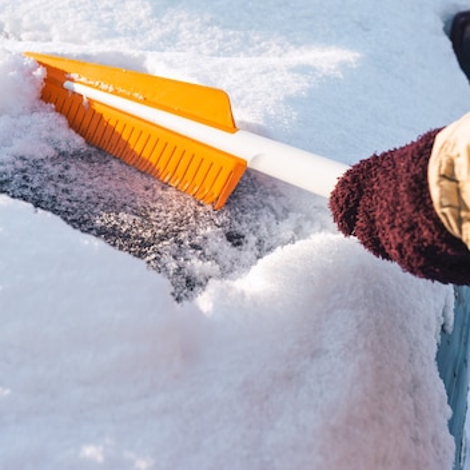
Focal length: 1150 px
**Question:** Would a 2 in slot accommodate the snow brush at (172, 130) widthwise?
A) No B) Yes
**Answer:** A

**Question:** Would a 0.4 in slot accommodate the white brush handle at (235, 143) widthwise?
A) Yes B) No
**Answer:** B

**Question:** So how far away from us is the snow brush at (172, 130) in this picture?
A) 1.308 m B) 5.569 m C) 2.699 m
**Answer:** A

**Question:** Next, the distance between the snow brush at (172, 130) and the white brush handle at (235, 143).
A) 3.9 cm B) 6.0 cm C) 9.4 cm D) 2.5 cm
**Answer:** C

